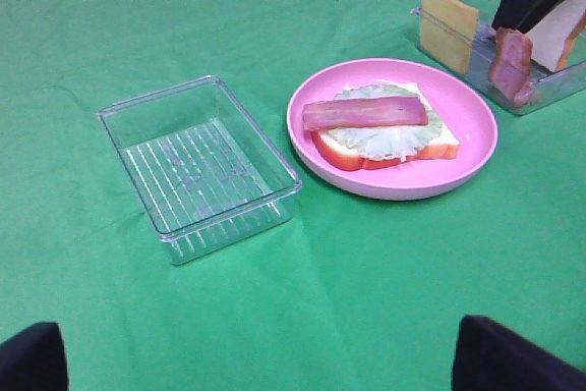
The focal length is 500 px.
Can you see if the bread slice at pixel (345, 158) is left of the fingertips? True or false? false
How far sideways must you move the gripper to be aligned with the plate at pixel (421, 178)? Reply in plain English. It's 166 millimetres right.
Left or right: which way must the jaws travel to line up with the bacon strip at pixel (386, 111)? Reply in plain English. Right!
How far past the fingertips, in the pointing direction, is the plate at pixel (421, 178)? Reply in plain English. 374 millimetres or so.
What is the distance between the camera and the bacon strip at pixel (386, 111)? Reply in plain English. That's 518 millimetres.
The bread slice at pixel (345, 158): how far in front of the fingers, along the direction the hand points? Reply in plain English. It's 385 millimetres.
